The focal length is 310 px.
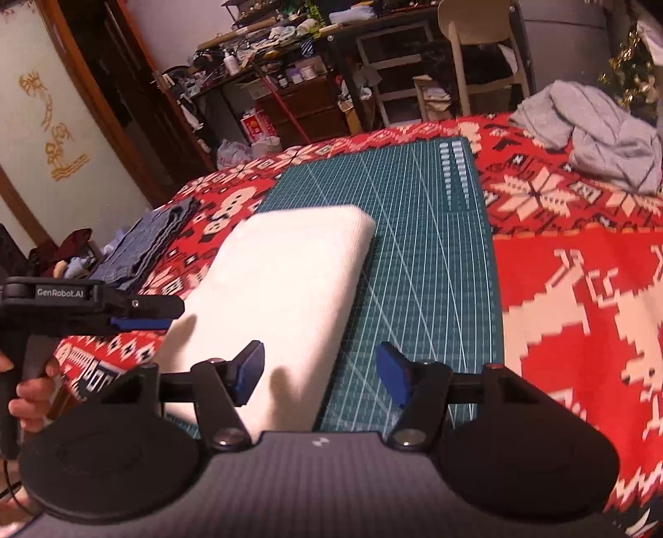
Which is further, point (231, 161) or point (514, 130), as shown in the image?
point (231, 161)

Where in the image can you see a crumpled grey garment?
[601, 137]

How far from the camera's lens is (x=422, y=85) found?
97.0 cm

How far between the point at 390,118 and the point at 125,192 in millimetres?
1692

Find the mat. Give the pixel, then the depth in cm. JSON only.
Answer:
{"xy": [435, 248], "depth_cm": 24.6}

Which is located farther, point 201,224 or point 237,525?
point 201,224

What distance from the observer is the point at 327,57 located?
1446mm

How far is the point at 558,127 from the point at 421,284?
1.076 ft

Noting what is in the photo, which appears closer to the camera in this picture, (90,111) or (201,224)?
(201,224)

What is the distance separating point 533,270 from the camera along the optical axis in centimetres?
19.2

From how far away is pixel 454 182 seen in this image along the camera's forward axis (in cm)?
30.2

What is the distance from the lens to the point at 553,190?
0.764ft

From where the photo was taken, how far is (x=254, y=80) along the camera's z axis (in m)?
1.604

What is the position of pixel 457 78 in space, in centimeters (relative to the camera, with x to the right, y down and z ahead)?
(43.1, -60.6, 75.0)

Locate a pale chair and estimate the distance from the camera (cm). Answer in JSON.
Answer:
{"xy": [477, 46], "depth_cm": 68.6}

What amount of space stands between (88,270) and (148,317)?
123.6 centimetres

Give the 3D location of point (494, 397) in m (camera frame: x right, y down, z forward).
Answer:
(0.044, 0.032, 0.064)

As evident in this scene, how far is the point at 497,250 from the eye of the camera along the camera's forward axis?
219 millimetres

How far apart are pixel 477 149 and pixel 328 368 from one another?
33.4 centimetres

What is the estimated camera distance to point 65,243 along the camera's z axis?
3.315 ft
